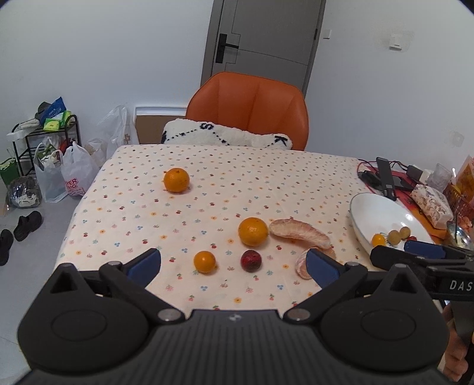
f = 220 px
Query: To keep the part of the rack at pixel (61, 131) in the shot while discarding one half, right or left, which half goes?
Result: right
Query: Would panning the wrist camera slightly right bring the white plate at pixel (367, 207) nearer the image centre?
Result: yes
